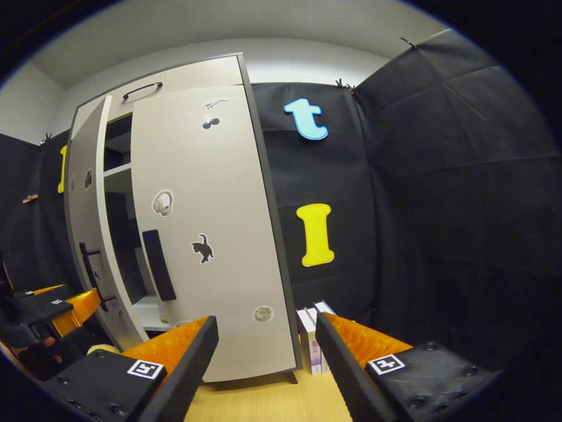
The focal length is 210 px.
### what depth is the shoe cabinet near (181,81) at
Measure in centimetres. Answer in JSON.
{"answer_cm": 37.8}

### Work out how far point (305,291) is from the camera's viewpoint. Measure in centimetres. Answer in JSON.
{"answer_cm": 91.9}

### Point (253,179) or point (337,298), which one's closer? Answer in JSON.
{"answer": "point (253,179)"}

### Find which of point (203,80) and point (382,283) lies farther from the camera. Answer in JSON.
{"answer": "point (382,283)"}

### Determine the distance from the shoe cabinet near (181,81) to point (209,287). Measure in centimetres. Answer in JSON.
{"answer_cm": 55.0}

